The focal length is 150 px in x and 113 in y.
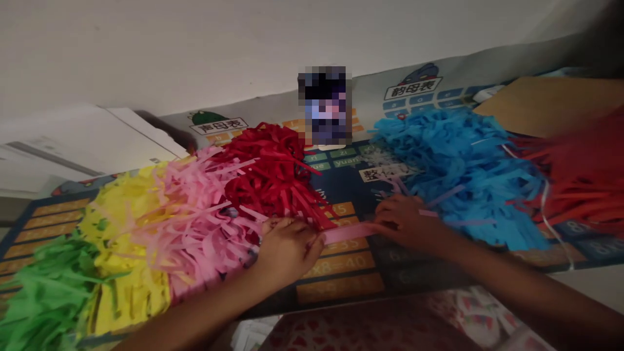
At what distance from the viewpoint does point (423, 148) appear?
32.0 centimetres

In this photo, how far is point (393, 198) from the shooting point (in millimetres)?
282

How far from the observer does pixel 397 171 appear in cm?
32.7

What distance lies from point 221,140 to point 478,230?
614 millimetres

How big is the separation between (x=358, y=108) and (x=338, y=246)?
42.8 cm

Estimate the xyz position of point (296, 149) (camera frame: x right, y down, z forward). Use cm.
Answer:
(-4.6, -8.3, 36.9)

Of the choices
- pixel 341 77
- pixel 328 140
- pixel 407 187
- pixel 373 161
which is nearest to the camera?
pixel 341 77

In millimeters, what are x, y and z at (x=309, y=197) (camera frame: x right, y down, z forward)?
(-13, 61, 311)

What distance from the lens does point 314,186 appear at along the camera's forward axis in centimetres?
33.2

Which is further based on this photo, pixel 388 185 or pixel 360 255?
pixel 388 185

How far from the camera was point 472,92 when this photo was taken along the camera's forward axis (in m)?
0.386

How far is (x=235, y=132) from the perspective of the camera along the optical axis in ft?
1.351

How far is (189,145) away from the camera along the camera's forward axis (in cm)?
41.7

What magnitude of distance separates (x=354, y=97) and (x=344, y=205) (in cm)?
34.3

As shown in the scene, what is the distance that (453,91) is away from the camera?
0.389 m

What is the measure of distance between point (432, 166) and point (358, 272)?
0.963ft

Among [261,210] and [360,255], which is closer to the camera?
[360,255]

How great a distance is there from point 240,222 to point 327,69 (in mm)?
394

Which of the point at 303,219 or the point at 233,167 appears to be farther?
the point at 233,167

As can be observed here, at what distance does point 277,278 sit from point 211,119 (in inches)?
17.23

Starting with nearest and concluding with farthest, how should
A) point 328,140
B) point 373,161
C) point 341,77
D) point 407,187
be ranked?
point 341,77 → point 407,187 → point 373,161 → point 328,140

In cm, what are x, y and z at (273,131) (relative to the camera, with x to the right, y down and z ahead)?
(-10.0, -13.9, 36.2)

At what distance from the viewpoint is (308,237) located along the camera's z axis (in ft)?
0.786
